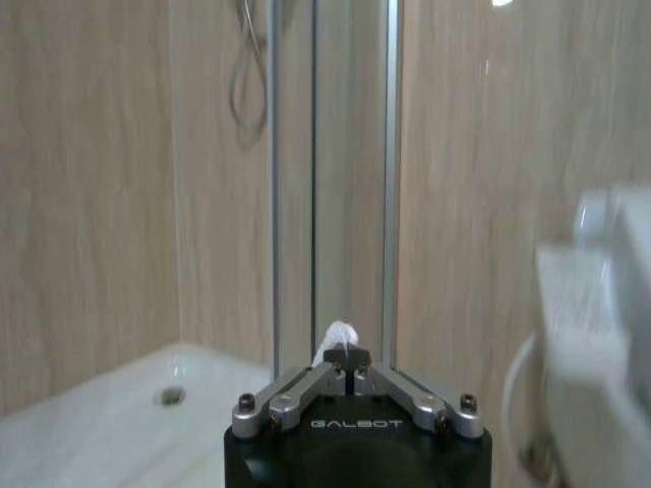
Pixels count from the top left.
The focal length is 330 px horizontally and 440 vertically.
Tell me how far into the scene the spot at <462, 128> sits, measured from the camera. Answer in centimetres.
The spot at <462, 128> sits about 82.4 cm away.
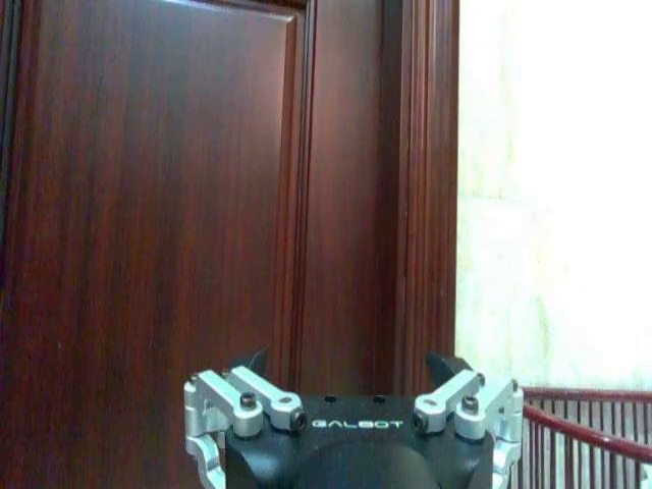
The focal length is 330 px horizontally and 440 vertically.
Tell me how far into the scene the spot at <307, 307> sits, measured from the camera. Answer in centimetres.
The spot at <307, 307> sits about 53.4 cm away.
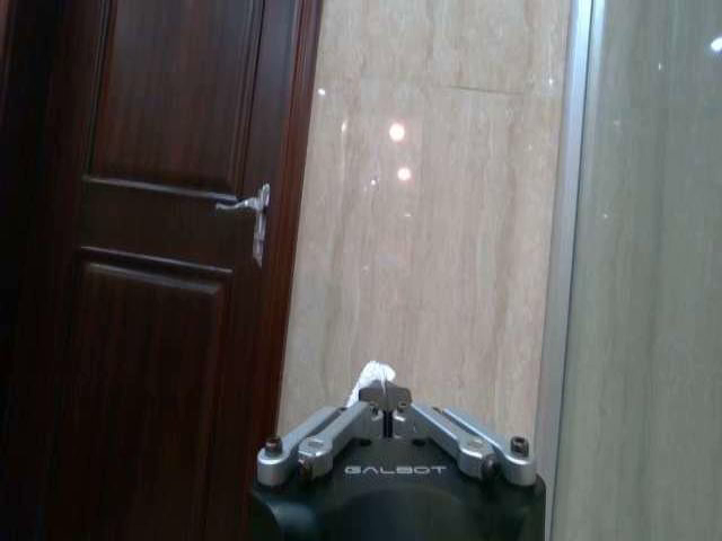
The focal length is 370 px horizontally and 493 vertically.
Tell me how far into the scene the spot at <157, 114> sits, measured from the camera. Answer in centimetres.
The spot at <157, 114> sits about 94.3 cm away.
